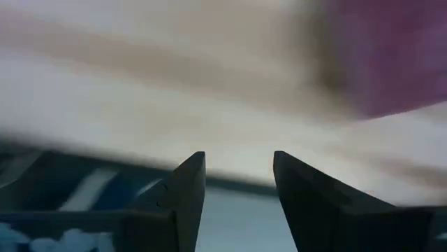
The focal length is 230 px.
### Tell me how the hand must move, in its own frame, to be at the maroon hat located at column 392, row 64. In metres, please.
right by 0.106 / up by 0.042 / forward by 0.065

